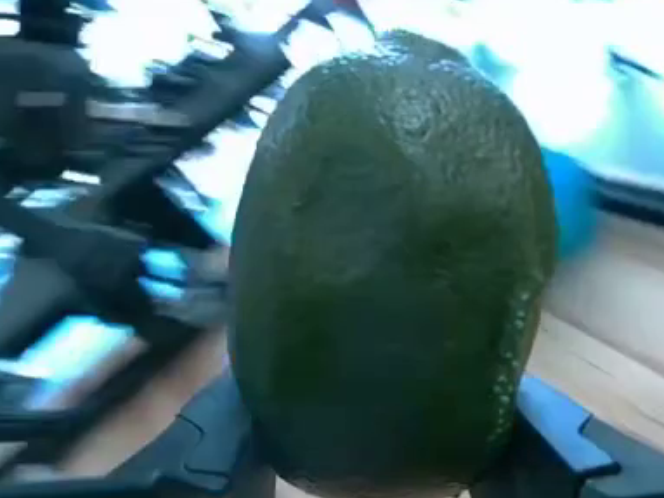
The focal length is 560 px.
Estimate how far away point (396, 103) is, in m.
0.071
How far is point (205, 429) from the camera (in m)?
0.069
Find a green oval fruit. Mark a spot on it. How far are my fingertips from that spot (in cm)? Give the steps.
Where the fingertips would meet: pixel (383, 370), depth ≈ 10.9 cm
Green oval fruit: pixel (394, 240), depth ≈ 7.0 cm
Ahead = object depth − fingertip depth = 7.0 − 10.9 = -3.9 cm
Right of the fingertips ≈ -0.2 cm
Down from the fingertips ≈ -2.3 cm
Total distance = √(ahead² + right² + down²) = √((-3.9)² + (-0.2)² + (-2.3)²) = 4.5 cm
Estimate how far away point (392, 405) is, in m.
0.073
